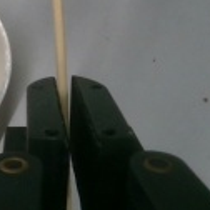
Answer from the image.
Of the pair the spot at pixel (155,139) and the spot at pixel (162,169), the one farther out is the spot at pixel (155,139).
The straight-line distance between the spot at pixel (7,40) and the spot at pixel (162,169) is 78 millimeters.
In this photo, of the spot at pixel (12,105) and the spot at pixel (80,109), the one closer to the camera is the spot at pixel (80,109).
The spot at pixel (7,40) has a depth from the camera of 122 millimeters.
The estimated depth of the spot at pixel (102,60) from the camera is 149 millimeters.
The spot at pixel (12,105) and the spot at pixel (80,109) are 63 millimeters apart.
The 3D distance between the spot at pixel (102,60) and the spot at pixel (155,139) comes to 37 millimeters.
